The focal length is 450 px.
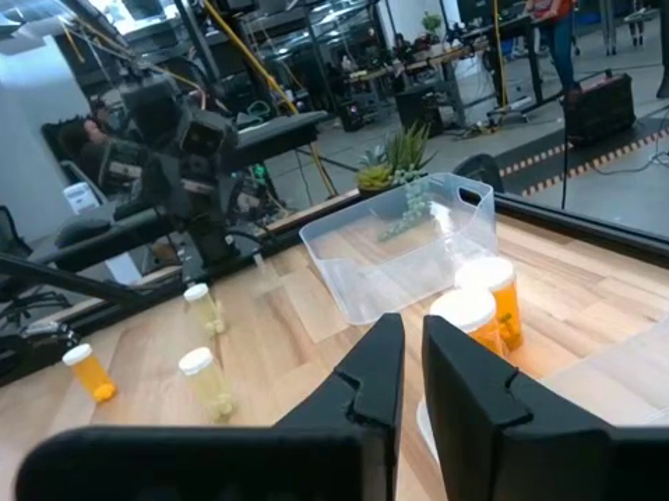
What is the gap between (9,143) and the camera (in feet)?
14.90

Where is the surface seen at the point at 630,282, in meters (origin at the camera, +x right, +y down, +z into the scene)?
(0.251, 0.027, 0.362)

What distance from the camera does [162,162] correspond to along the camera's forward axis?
0.52 metres

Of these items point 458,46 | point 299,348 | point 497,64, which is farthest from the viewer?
point 497,64

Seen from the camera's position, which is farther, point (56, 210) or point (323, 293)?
point (56, 210)

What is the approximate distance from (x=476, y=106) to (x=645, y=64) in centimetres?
161.8

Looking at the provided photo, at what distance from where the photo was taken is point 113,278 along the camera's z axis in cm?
98.9

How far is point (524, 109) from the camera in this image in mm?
4310

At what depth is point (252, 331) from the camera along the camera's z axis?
0.52 m

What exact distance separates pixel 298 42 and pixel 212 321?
4.22 metres

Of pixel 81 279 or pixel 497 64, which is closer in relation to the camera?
pixel 81 279

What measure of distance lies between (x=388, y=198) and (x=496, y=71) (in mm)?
4313

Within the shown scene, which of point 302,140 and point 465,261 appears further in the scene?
point 302,140

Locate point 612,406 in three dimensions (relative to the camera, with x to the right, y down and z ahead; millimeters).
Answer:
(168, 95, 259)

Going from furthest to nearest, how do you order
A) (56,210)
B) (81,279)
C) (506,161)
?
1. (56,210)
2. (506,161)
3. (81,279)

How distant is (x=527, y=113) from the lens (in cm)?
442.8

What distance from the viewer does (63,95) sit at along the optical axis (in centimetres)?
459.4

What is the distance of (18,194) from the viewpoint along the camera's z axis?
4.67m

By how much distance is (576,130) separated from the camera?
3.14m

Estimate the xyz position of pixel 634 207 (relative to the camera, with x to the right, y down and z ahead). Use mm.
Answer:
(1537, -223, 2184)

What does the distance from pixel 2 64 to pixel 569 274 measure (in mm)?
5426

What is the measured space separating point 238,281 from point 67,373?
0.24 metres

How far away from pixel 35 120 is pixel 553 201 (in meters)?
4.69
